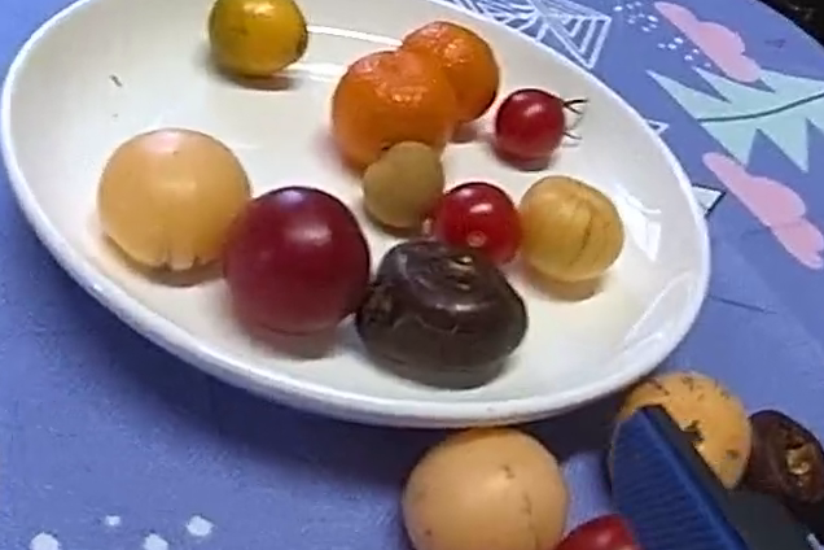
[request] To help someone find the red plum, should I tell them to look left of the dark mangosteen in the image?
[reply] yes
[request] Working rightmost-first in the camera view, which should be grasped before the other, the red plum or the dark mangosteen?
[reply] the dark mangosteen
